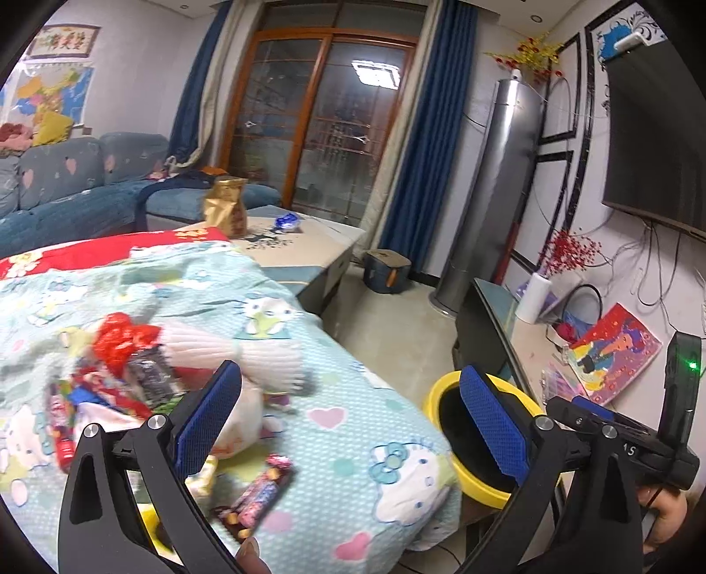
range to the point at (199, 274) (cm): 40.6
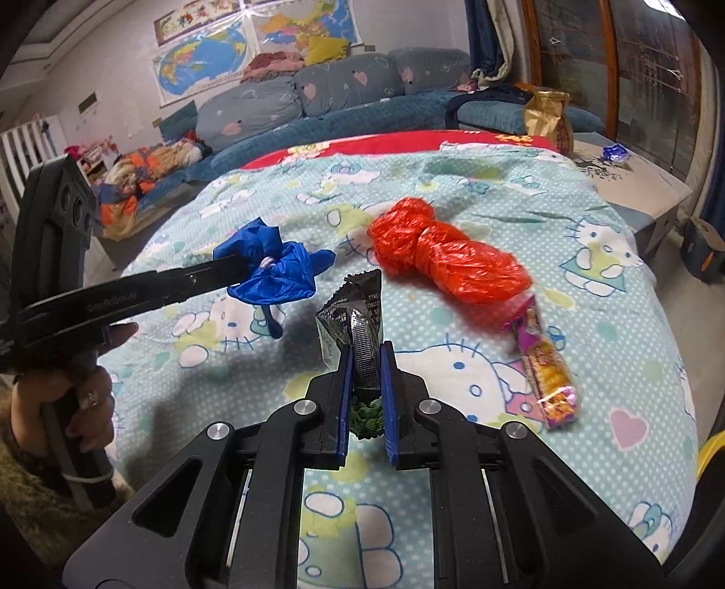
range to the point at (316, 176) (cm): 43.4
